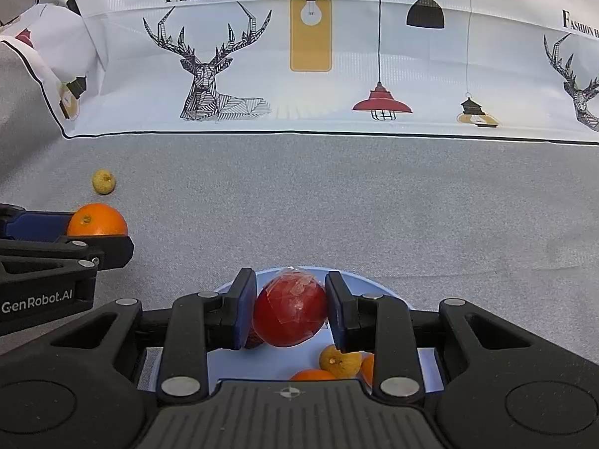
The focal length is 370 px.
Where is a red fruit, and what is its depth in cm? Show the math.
Location: (290, 310)
Edges: (258, 335), (320, 285)
Apparent size = sqrt((320 - 258)^2 + (335 - 285)^2) = 80 px
Actual size: about 2.9 cm
Distance from the camera = focal length * actual size / apparent size = 370 * 2.9 / 80 = 13.4 cm
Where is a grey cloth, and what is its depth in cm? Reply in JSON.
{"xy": [566, 240], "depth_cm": 31.3}
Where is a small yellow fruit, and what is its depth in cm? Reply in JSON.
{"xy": [343, 366], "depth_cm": 22.4}
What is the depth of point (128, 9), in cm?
48.4
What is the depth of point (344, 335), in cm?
9.8
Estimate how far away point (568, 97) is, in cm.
48.9
